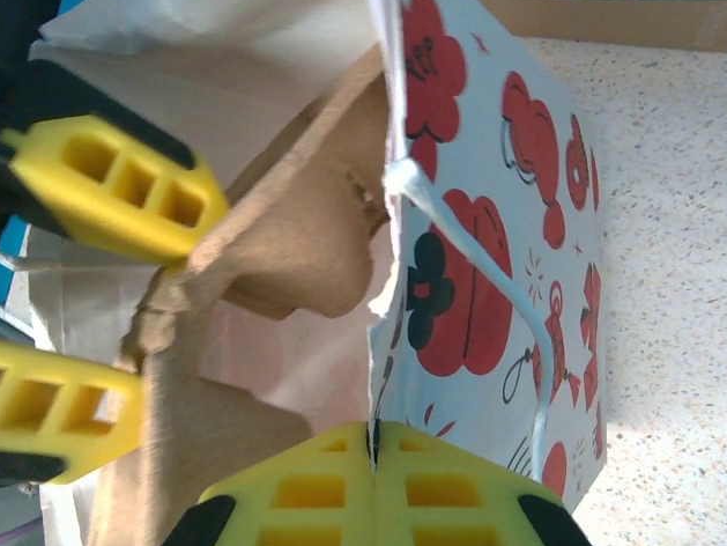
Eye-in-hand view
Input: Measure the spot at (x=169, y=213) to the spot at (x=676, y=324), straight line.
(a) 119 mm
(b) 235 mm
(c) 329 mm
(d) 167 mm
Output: c
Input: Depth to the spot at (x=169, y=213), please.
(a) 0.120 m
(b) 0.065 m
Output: a
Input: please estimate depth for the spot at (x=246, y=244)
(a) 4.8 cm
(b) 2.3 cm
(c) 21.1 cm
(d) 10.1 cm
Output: d
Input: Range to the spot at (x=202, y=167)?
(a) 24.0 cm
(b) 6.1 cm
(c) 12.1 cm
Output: c
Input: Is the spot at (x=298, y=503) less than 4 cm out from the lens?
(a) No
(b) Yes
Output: a
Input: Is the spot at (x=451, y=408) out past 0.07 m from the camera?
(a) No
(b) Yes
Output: b
